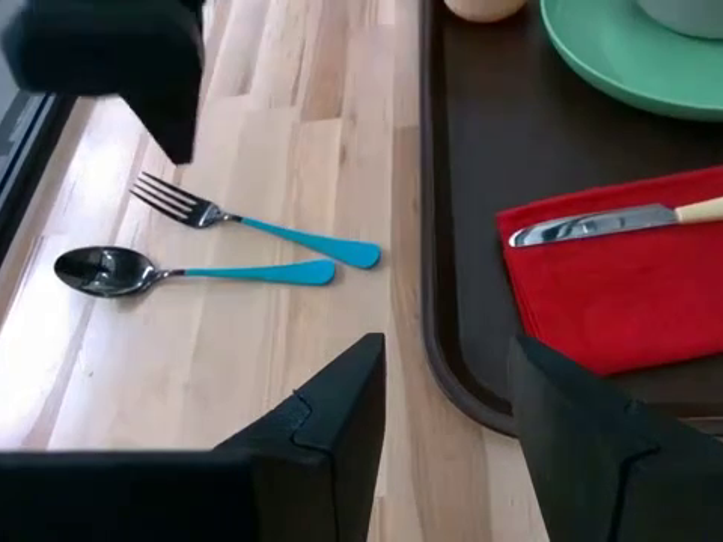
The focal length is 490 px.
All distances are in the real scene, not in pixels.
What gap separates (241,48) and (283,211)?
216 mm

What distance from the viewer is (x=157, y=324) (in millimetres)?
352

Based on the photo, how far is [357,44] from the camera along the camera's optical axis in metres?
0.46

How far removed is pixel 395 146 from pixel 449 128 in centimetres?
4.5

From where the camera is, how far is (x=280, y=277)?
0.34 meters

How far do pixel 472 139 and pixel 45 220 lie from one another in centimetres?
35.4

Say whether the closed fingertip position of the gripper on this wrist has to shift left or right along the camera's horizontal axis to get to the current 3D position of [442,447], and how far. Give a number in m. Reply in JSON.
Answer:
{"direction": "right", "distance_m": 0.024}

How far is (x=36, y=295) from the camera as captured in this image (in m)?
0.39

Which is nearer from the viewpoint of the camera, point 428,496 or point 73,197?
point 428,496

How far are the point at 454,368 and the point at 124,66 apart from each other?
210mm

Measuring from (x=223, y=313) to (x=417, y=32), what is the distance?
1.012 feet

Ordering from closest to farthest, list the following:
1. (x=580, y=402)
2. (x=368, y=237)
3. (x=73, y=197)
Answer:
(x=580, y=402)
(x=368, y=237)
(x=73, y=197)

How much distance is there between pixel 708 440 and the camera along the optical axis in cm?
5.8

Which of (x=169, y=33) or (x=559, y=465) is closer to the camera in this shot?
(x=559, y=465)

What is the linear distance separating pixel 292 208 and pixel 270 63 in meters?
0.18

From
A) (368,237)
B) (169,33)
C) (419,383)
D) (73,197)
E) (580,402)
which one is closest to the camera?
(580,402)

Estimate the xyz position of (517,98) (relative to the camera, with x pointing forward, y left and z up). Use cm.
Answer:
(38.0, -12.5, 13.8)

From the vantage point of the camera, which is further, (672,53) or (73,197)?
(73,197)

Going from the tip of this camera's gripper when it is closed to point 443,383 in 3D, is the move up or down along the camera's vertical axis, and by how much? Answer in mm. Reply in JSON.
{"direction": "down", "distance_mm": 43}

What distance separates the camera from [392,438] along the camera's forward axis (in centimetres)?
27.6

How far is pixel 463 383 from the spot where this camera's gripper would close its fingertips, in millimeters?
170

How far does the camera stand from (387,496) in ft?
0.86

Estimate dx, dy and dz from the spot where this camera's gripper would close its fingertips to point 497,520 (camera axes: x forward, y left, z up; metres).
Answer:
(0.135, -0.049, -0.108)

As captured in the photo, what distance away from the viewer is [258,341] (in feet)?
1.07

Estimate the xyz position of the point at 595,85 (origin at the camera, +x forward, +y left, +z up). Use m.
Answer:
(0.336, -0.168, 0.134)

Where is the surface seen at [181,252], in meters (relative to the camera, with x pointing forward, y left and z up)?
(0.379, 0.133, 0.014)

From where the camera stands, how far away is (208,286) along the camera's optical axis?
1.173 ft
